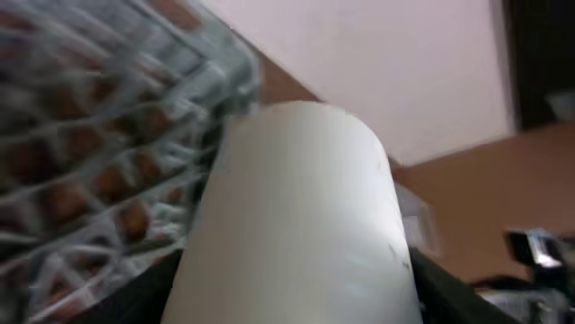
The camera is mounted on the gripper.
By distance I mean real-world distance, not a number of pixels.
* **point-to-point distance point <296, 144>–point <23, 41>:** 26.3 centimetres
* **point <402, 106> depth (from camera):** 74.1 centimetres
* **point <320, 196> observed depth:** 7.2 centimetres
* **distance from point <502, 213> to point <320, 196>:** 103.8 centimetres
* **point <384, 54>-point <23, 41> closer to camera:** point <23, 41>
